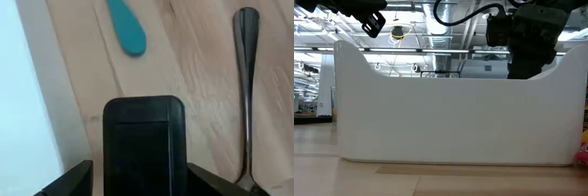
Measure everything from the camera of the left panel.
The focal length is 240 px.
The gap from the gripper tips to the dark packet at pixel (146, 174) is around 0.9 inches.
